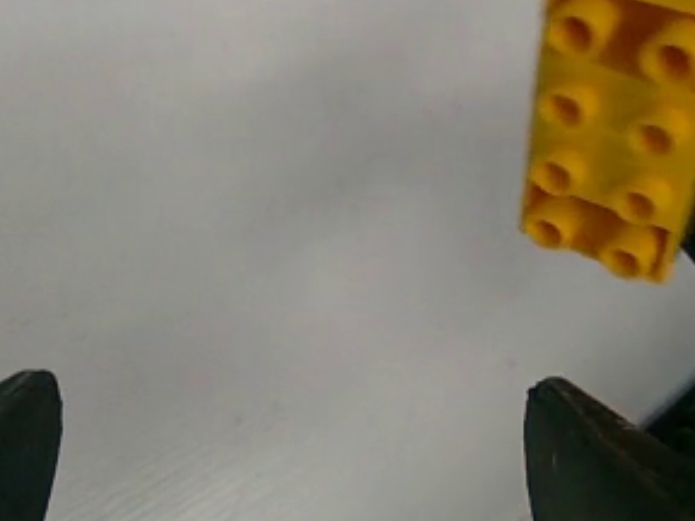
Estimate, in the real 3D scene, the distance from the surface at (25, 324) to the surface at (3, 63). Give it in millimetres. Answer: 76
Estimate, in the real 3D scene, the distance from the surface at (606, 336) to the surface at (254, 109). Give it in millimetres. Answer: 265
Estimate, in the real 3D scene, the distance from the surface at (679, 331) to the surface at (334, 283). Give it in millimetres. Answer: 280
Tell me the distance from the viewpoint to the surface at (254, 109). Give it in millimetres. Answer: 319
